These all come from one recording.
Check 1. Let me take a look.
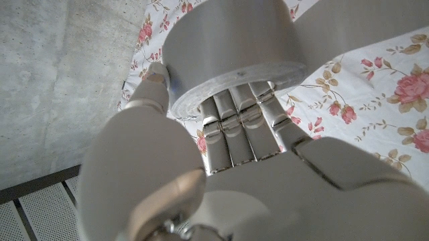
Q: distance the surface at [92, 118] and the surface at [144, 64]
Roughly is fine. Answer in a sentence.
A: Going straight from the surface at [92, 118] to the surface at [144, 64] covers 53 cm.
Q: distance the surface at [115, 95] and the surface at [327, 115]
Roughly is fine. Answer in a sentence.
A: A string stretched from the surface at [115, 95] to the surface at [327, 115] would measure 108 cm.
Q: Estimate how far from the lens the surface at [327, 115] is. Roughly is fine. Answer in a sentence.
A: The camera is separated from the surface at [327, 115] by 38 cm.
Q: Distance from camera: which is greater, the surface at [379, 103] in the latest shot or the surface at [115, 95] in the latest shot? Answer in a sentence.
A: Between the surface at [379, 103] in the latest shot and the surface at [115, 95] in the latest shot, the one lying at greater depth is the surface at [115, 95] in the latest shot.
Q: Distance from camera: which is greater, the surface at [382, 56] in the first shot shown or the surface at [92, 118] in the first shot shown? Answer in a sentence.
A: Between the surface at [382, 56] in the first shot shown and the surface at [92, 118] in the first shot shown, the object deeper in the scene is the surface at [92, 118] in the first shot shown.
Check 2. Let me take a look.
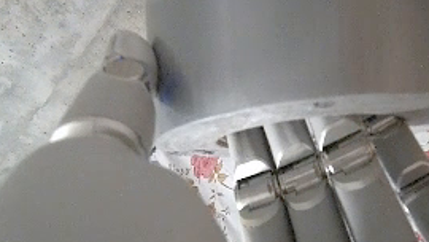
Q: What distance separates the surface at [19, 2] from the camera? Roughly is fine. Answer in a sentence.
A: In camera coordinates, the surface at [19, 2] has a depth of 76 cm.
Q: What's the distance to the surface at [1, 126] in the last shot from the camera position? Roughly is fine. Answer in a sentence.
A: Looking through the camera, the surface at [1, 126] in the last shot is about 90 cm away.
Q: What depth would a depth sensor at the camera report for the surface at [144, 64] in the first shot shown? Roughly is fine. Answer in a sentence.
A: The surface at [144, 64] in the first shot shown lies at roughly 69 cm from the camera.
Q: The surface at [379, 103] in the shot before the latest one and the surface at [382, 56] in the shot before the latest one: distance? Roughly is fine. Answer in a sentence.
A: Measured in 3D, the distance from the surface at [379, 103] in the shot before the latest one to the surface at [382, 56] in the shot before the latest one is 11 cm.
